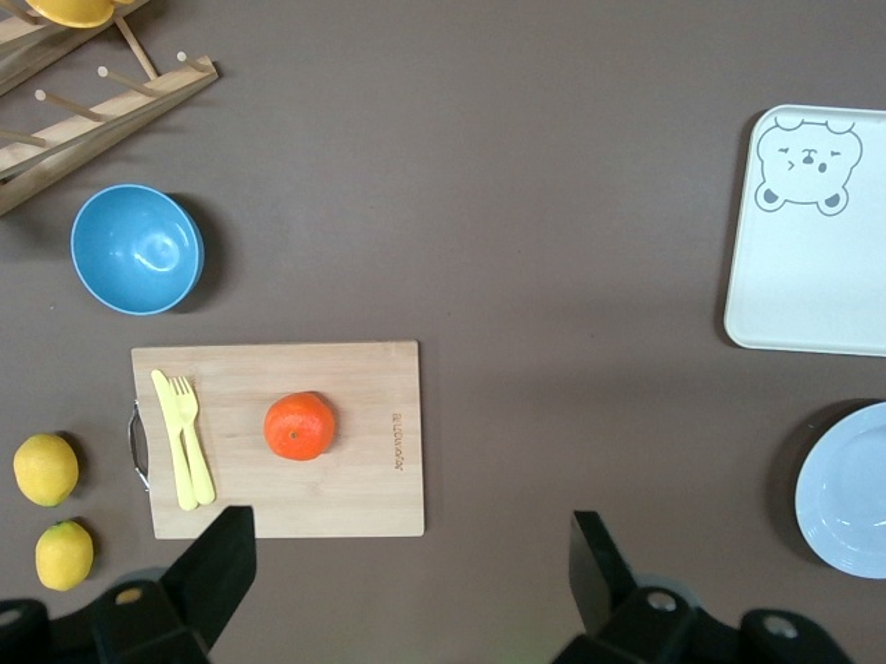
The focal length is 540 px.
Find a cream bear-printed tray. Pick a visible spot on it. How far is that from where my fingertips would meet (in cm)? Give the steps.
Where the fingertips would meet: at (413, 540), depth ≈ 16.4 cm
Cream bear-printed tray: at (807, 282), depth ≈ 60.8 cm
Ahead = object depth - fingertip depth = 60.8 - 16.4 = 44.4 cm
Right of the fingertips ≈ 42.3 cm
Down from the fingertips ≈ -12.5 cm
Straight-line distance = √(ahead² + right² + down²) = √(44.4² + 42.3² + (-12.5)²) = 62.6 cm
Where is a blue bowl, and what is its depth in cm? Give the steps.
Location: (136, 245)
Edge pixels: (91, 293), (179, 205)
Apparent size = √((179 - 91)² + (293 - 205)²) = 124 px
Real size ≈ 13.6 cm
Depth = focal length × real size / apparent size = 540 × 13.6 / 124 = 59.2 cm
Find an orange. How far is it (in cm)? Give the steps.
Location: (299, 421)
Edge pixels: (263, 426), (335, 426)
Apparent size = 335 - 263 = 72 px
Real size ≈ 7.6 cm
Depth = focal length × real size / apparent size = 540 × 7.6 / 72 = 57.0 cm
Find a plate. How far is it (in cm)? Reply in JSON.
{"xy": [841, 484], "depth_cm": 63.8}
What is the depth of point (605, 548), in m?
0.128
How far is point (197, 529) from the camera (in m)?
0.652
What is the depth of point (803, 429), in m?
0.641
